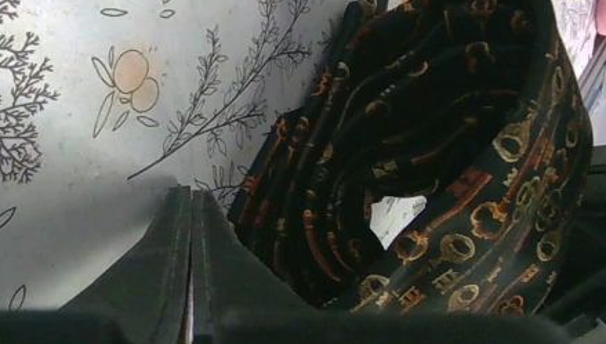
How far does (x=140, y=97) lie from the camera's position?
5.12 inches

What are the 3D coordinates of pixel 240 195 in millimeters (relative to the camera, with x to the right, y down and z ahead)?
(-18, 7, 172)

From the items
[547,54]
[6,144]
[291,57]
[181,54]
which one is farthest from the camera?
[291,57]

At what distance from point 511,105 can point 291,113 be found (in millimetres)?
60

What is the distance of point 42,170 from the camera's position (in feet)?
0.369

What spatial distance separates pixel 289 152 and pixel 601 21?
0.494 metres

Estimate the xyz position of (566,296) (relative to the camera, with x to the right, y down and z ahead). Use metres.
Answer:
(0.082, 0.039, 0.208)

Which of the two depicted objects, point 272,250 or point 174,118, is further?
point 272,250

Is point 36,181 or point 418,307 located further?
point 418,307

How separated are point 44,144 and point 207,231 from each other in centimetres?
3.7

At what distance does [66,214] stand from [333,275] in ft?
0.251

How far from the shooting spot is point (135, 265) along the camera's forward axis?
3.62 inches

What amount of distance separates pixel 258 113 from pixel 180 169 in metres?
0.033

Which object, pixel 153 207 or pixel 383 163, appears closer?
pixel 153 207

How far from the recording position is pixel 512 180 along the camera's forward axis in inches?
6.06

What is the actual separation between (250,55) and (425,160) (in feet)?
0.192

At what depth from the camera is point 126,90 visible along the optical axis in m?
0.126

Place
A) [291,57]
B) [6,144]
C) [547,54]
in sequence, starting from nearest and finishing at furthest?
1. [6,144]
2. [547,54]
3. [291,57]

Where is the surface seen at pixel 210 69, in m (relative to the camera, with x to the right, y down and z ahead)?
(-0.024, -0.026, 0.148)

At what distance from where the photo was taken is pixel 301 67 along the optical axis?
0.184m

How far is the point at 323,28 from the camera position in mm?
188

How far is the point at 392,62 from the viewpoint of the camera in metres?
0.185

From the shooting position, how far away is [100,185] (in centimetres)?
12.7
